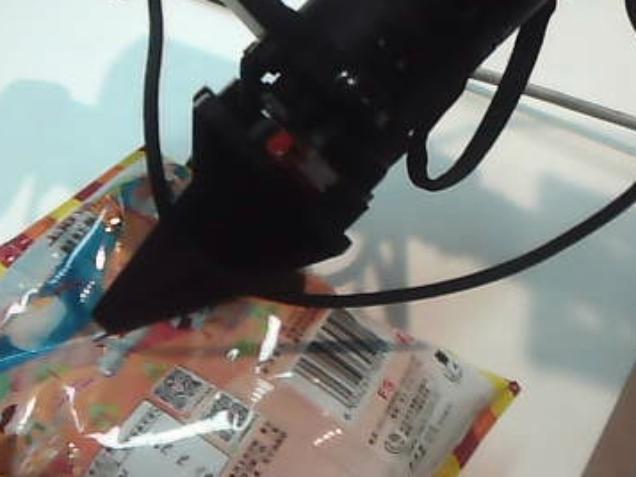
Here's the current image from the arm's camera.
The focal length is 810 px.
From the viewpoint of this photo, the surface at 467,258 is 0.370 m away.
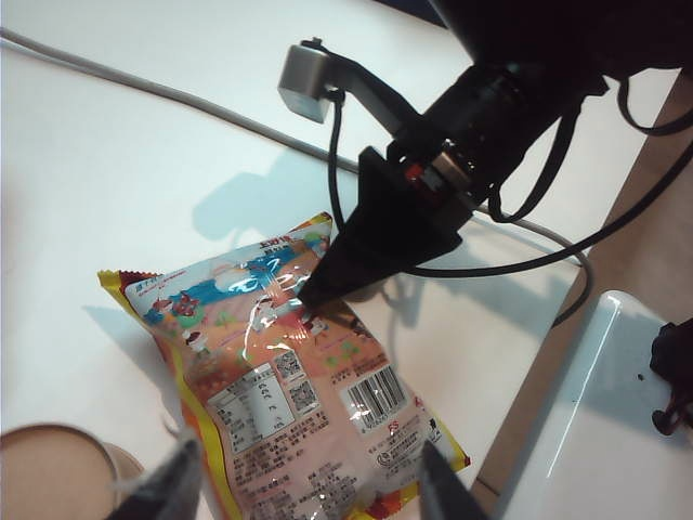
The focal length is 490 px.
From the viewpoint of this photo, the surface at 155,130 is 0.373 m away.
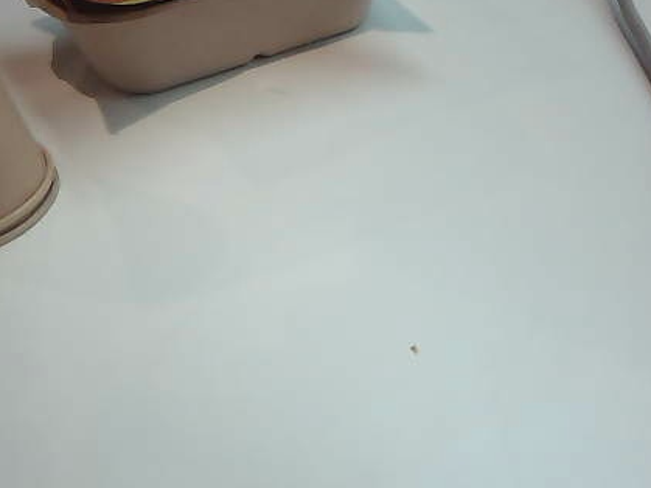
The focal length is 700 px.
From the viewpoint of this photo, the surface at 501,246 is 0.259 m away.
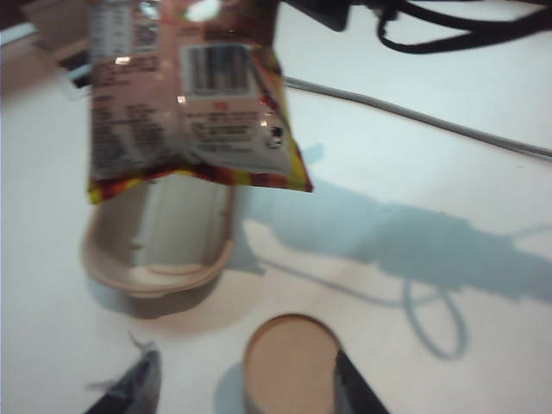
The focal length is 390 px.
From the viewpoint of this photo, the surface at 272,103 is 0.211 m away.
